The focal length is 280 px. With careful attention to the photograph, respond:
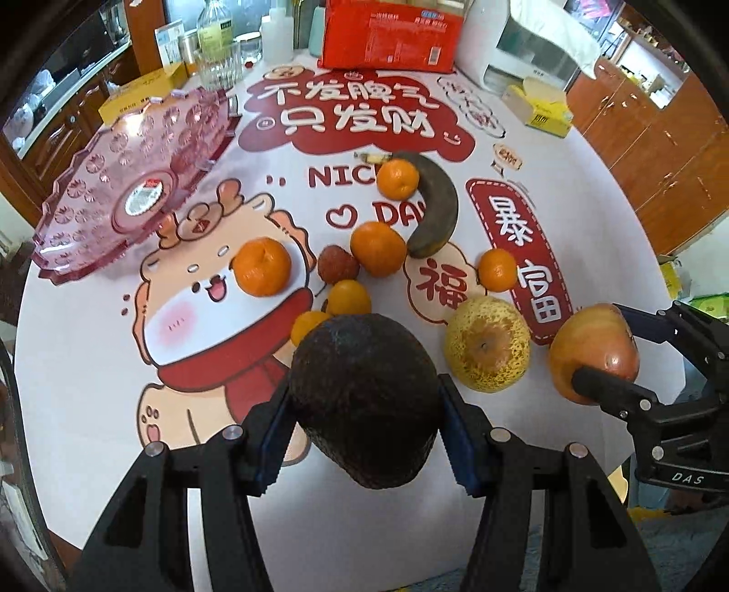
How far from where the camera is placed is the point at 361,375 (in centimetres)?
8.2

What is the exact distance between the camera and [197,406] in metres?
0.179

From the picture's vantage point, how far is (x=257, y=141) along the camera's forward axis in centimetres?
27.7

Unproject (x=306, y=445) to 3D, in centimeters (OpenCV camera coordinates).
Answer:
(-4.1, 9.8, 18.3)

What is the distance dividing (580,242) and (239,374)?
43.8 cm

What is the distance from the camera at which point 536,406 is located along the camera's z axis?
0.213 m

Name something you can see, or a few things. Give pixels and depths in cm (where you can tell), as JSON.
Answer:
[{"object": "pink plastic fruit tray", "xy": [132, 182]}, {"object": "dark avocado", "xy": [365, 396], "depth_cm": 8.1}, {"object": "speckled yellow pear", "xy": [488, 349], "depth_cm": 17.4}, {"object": "blackened banana", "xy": [435, 205], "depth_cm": 24.1}, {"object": "red lychee", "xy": [338, 263], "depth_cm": 20.6}, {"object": "large tangerine", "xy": [264, 267], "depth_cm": 18.8}]

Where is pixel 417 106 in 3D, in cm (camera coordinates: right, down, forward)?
(8.5, -31.5, 34.7)

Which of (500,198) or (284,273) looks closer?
(284,273)

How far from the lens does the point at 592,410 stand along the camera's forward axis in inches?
8.61

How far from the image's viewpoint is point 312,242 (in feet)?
0.781

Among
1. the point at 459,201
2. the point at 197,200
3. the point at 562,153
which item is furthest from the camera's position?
the point at 562,153

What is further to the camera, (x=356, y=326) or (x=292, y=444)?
(x=292, y=444)

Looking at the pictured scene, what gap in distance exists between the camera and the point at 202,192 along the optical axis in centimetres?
24.4

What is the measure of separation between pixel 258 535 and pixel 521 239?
1.257ft

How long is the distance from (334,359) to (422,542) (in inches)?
7.78

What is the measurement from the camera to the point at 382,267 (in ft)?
0.684

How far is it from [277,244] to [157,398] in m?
0.160
